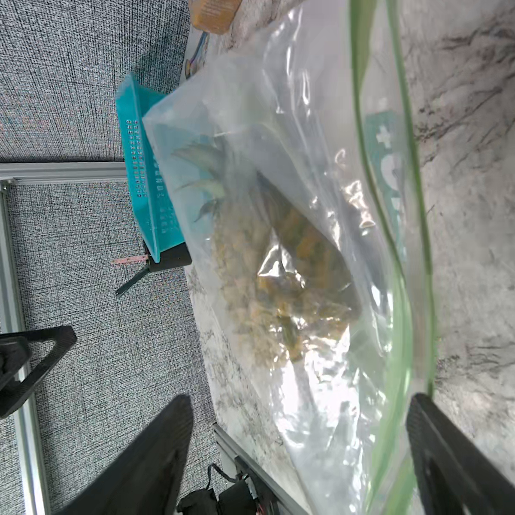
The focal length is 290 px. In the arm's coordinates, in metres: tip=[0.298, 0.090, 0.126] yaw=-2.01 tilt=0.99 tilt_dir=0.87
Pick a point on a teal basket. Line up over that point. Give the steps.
Teal basket: at (154, 213)
Spot straight below the gripper: (478, 319)
Offset right in the picture ≈ -0.418 m
Offset up in the picture ≈ 0.017 m
Picture right, in the arm's axes = (cos(yaw), sin(yaw)) = (cos(-2.01), sin(-2.01)) = (-0.425, -0.905)
Picture up, in the arm's axes = (-sin(yaw), cos(yaw)) = (0.905, -0.425)
Move = offset right × picture right + offset up × picture up = -0.418 × (-0.425, -0.905) + 0.017 × (0.905, -0.425) = (0.193, 0.371) m
Target = tip + move = (0.298, 0.090) + (0.193, 0.371) = (0.491, 0.461) m
Distance to move = √(0.193² + 0.371²) = 0.418 m
Lined up to begin with (within 0.02 m)? 0.418 ≥ 0.02, so no
